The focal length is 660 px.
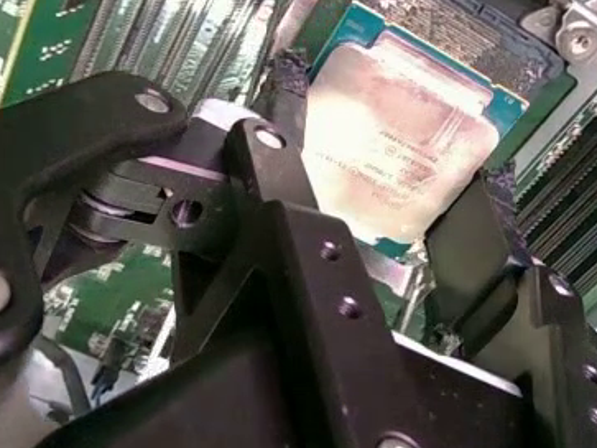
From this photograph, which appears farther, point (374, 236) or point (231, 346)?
point (374, 236)

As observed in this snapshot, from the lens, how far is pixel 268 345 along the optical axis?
77 millimetres

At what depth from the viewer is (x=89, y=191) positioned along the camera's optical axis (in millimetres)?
100

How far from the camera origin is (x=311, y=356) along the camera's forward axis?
70mm

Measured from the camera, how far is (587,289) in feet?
0.641

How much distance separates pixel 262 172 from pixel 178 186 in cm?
1.4

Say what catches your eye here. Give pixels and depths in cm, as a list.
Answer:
- cpu (411, 117): 14.1 cm

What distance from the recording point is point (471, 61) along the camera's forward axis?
0.502ft

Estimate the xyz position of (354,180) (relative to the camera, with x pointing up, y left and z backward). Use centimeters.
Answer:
(1.0, -1.3, -14.9)

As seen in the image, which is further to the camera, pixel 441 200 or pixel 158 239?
pixel 441 200

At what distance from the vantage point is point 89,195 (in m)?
0.101

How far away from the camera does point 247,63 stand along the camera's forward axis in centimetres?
16.1

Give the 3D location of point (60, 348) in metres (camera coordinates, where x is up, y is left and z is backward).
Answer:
(-0.041, 0.078, -0.220)

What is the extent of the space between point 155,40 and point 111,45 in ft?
0.036

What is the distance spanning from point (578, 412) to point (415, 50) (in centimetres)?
8.7

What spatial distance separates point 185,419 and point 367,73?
9.1cm

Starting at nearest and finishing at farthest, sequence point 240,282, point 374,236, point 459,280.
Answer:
point 240,282, point 459,280, point 374,236

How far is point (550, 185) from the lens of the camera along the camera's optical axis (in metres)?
0.172
